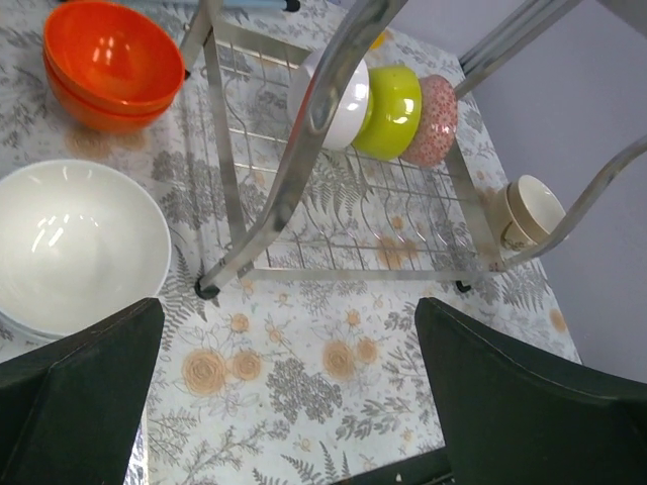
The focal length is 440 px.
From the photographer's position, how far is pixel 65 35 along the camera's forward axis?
0.347 m

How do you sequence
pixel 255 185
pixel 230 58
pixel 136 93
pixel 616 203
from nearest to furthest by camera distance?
pixel 136 93, pixel 255 185, pixel 230 58, pixel 616 203

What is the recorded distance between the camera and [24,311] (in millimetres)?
253

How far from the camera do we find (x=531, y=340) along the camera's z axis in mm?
669

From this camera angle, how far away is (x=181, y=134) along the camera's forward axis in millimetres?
456

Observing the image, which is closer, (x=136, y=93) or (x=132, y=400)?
(x=132, y=400)

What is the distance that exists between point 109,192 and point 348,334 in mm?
286

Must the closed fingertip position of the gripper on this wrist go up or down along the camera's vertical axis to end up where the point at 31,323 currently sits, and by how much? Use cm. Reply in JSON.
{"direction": "down", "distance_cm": 2.8}

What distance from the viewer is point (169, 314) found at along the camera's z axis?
37.1 centimetres

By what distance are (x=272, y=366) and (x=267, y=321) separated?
0.142 ft

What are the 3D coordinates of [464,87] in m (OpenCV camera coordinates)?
(0.200, -0.221, 0.631)

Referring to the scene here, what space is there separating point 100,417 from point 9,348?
0.873ft

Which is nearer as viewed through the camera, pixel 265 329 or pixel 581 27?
pixel 265 329

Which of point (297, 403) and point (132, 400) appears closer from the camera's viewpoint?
point (132, 400)

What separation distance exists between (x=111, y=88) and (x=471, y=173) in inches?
23.57

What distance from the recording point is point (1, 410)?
6.3cm

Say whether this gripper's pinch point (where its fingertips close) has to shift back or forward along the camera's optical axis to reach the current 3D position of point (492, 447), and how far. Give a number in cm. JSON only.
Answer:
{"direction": "back", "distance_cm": 5.4}

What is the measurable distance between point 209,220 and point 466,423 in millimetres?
365

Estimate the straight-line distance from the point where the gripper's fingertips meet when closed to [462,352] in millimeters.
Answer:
60

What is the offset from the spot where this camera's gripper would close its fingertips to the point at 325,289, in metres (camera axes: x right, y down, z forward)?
(0.012, 0.032, 0.334)

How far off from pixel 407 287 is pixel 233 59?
1.203 ft

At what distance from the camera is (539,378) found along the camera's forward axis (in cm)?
8.0

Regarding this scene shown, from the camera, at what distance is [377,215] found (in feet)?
1.921

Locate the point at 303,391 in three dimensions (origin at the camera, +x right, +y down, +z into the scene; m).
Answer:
(-0.020, 0.144, 0.416)

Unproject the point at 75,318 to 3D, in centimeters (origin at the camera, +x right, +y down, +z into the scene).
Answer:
(-16.1, 4.9, 27.0)

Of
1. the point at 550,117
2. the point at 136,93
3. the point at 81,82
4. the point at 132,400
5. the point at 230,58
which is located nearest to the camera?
the point at 132,400

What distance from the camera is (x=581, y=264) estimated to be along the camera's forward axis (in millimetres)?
800
